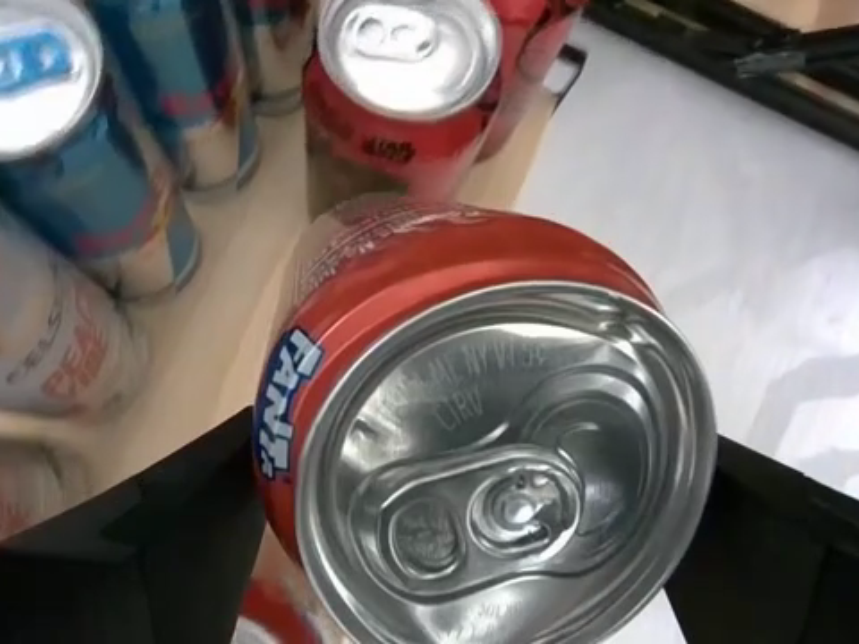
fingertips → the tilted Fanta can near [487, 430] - 40mm.
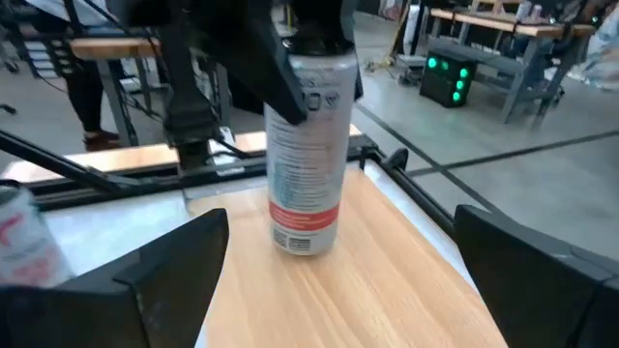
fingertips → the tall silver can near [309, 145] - 100mm.
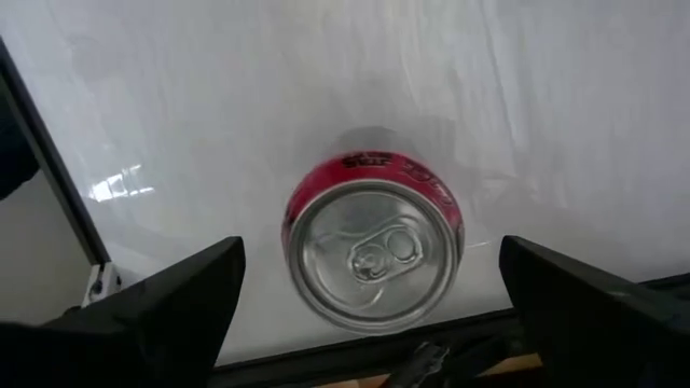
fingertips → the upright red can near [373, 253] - 11mm.
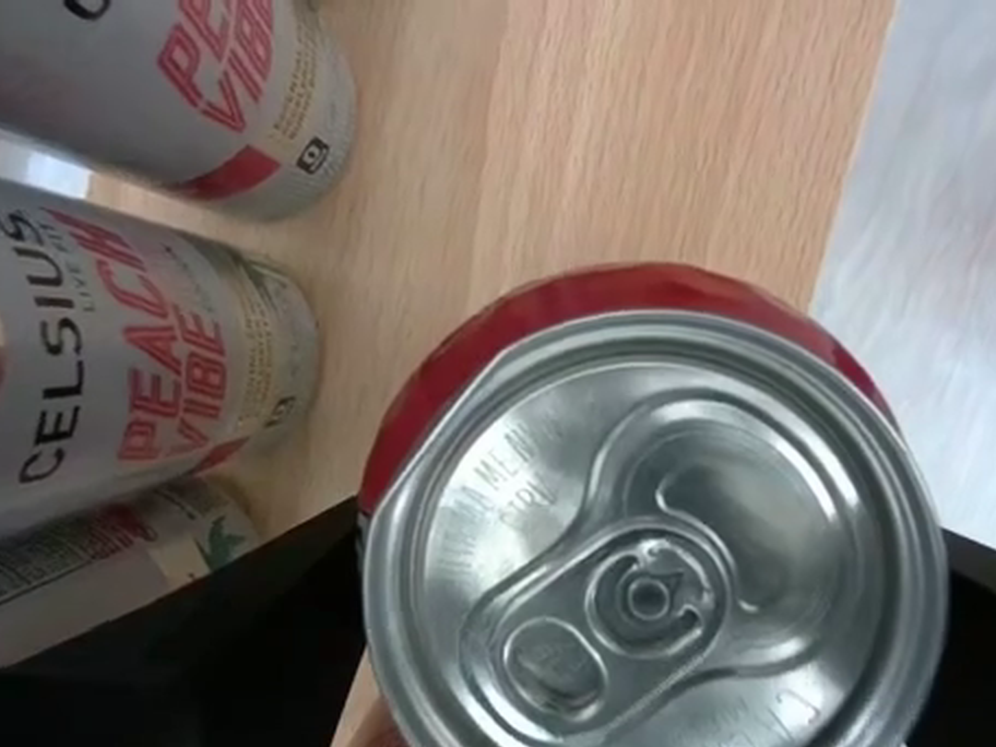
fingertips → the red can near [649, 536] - 37mm.
